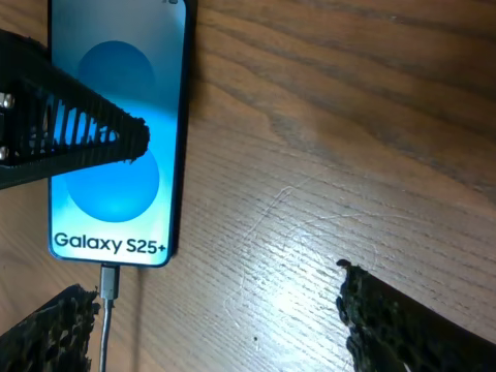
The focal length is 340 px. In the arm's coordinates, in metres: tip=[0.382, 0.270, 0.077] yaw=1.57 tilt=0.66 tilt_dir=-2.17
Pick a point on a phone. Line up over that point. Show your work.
Phone: pixel (120, 40)
Going straight down, the gripper lands at: (297, 243)
Error right in the picture ~ -0.095 m
Error up in the picture ~ 0.108 m
Picture right, in the arm's axes = (cos(yaw), sin(yaw)) = (cos(1.57), sin(1.57)) = (0.001, 1.000)
Picture up, in the arm's axes = (-sin(yaw), cos(yaw)) = (-1.000, 0.001)
Move = error right * picture right + error up * picture up = -0.095 * (0.001, 1.000) + 0.108 * (-1.000, 0.001) = (-0.108, -0.095) m
Goal = tip + move = (0.382, 0.270) + (-0.108, -0.095) = (0.274, 0.175) m
Distance to move = sqrt((-0.108)**2 + (-0.095)**2) = 0.144 m
Lined up already (within 0.02 m)? 0.144 >= 0.02, so no
